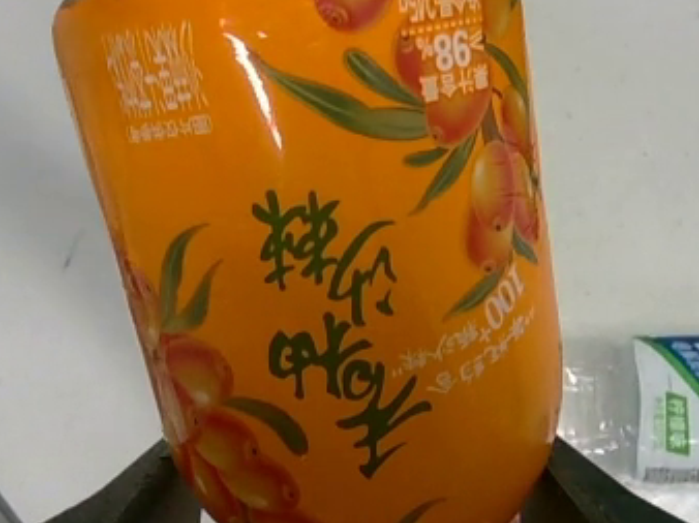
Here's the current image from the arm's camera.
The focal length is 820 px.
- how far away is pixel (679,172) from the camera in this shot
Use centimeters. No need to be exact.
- 42 centimeters
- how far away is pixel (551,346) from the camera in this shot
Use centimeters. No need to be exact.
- 12 centimeters
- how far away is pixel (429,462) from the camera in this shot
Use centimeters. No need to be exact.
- 10 centimeters
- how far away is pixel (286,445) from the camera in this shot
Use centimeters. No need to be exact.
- 10 centimeters
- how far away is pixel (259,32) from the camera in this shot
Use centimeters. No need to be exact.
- 9 centimeters
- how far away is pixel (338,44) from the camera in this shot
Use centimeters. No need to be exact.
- 9 centimeters
